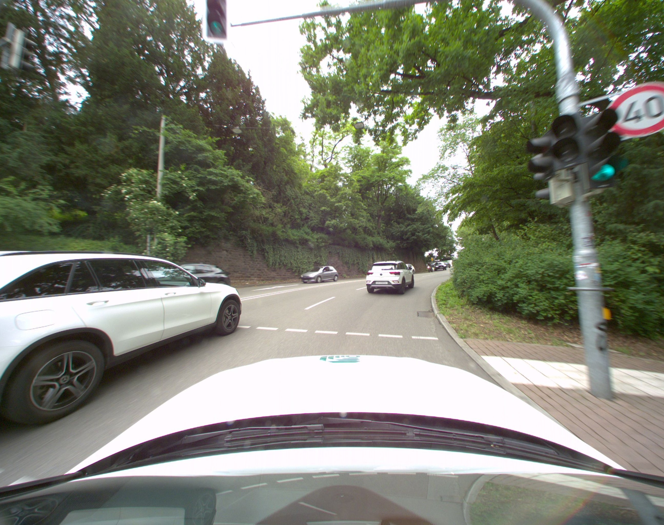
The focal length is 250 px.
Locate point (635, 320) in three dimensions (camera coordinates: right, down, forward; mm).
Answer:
(6324, 1246, 5256)

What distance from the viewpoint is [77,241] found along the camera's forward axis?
1370 cm

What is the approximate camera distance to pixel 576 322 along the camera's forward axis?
5845 mm

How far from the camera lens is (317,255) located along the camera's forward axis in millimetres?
26326

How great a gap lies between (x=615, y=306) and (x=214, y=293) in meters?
8.31

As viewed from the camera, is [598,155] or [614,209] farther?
[614,209]

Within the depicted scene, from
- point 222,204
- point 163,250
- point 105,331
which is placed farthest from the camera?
point 222,204

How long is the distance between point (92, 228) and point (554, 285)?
72.8ft

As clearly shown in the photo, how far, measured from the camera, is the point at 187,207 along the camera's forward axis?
572 inches

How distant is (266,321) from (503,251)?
7213 millimetres

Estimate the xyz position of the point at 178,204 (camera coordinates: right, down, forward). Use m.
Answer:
(-9.67, -3.40, 15.23)

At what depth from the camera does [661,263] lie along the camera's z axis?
5.60m

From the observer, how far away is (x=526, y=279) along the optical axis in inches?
235

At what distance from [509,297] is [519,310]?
382 mm

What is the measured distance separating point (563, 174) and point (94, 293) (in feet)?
19.1

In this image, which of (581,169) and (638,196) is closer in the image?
(581,169)

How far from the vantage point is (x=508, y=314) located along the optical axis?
21.4 feet

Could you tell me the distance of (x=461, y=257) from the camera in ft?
27.5

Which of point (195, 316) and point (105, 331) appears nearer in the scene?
point (105, 331)

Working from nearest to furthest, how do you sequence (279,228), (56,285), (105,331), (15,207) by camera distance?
1. (56,285)
2. (105,331)
3. (15,207)
4. (279,228)

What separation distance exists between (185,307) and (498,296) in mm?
7247

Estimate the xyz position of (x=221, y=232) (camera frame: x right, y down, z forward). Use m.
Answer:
(-8.26, -2.04, 17.79)

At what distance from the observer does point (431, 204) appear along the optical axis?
75.1 feet
